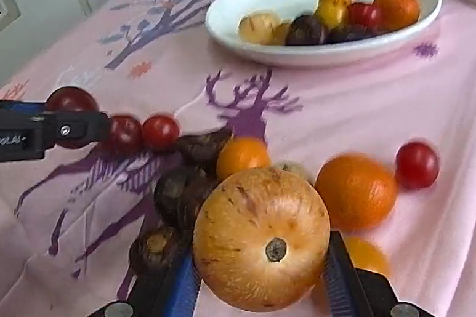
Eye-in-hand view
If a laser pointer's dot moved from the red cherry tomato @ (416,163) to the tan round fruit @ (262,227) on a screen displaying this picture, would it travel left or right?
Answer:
left
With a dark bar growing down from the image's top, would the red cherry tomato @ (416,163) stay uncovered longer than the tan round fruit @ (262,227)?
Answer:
no
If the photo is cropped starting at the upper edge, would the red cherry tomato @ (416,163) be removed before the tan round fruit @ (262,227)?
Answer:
yes
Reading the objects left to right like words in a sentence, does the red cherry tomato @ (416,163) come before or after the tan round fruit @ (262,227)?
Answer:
after
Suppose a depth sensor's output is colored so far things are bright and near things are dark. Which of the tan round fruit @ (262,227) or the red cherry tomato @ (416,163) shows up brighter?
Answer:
the red cherry tomato
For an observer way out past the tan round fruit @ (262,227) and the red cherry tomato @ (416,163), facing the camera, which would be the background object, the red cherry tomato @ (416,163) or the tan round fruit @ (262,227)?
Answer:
the tan round fruit
